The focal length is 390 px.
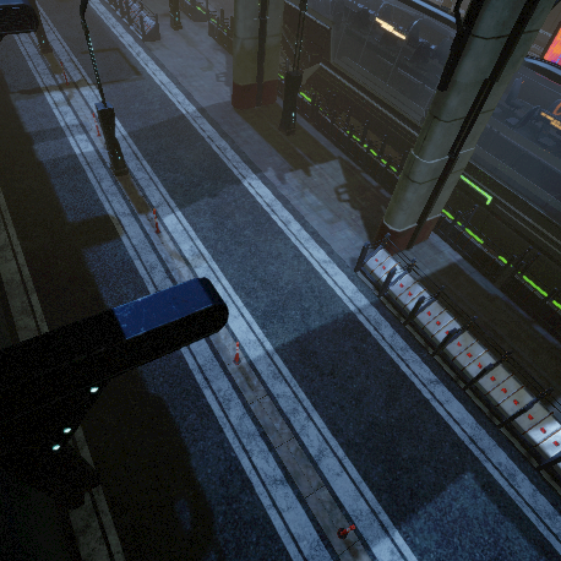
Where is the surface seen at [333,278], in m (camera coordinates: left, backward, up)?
(-1.72, -12.71, 0.03)

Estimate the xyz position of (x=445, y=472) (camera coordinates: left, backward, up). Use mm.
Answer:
(-3905, -9022, -4558)

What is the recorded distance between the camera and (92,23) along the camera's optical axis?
23837 millimetres

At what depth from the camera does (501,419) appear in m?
9.89

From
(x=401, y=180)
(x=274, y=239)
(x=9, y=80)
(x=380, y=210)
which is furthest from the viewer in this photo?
(x=9, y=80)

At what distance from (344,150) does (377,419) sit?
12.0 metres

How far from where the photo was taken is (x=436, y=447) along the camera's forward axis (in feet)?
30.8

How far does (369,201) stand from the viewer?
15.6 m

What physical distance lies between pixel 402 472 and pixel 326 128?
47.9 feet

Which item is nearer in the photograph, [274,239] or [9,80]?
[274,239]

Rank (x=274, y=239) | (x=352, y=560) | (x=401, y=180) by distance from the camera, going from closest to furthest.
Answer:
1. (x=352, y=560)
2. (x=401, y=180)
3. (x=274, y=239)

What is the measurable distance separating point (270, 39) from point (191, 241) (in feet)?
33.5

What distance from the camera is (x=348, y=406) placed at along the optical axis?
9869 millimetres

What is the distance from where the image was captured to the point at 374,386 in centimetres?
1032

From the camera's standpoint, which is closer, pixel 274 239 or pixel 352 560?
pixel 352 560

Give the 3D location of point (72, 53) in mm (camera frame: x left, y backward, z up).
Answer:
(10778, -21141, 11709)

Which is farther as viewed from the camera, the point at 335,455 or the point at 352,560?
the point at 335,455

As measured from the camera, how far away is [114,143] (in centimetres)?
1404

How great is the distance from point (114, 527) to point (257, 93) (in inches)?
699

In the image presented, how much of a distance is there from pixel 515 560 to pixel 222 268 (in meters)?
10.3

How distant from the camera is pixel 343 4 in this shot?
19620 mm

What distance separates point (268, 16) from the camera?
55.1 feet

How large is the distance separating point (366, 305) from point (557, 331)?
5.85m
